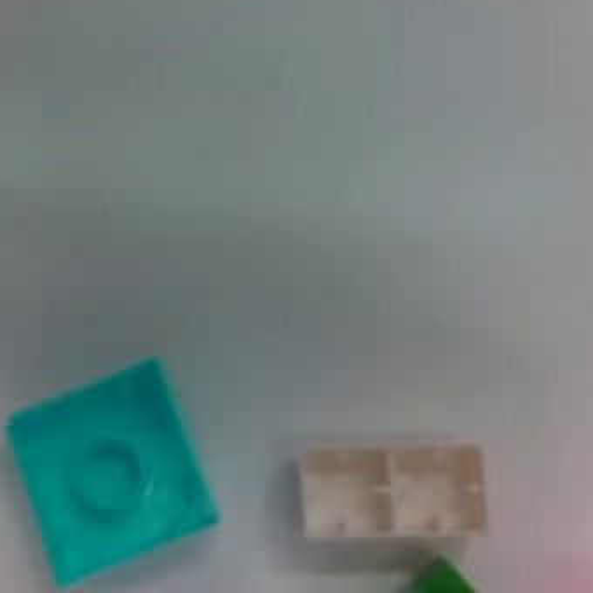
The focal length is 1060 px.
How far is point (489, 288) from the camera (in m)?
0.202
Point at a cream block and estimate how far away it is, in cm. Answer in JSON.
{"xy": [395, 489], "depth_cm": 18.6}
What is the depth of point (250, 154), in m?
0.213
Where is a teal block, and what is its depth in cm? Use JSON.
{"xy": [110, 492], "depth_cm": 19.5}
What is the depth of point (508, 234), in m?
0.203
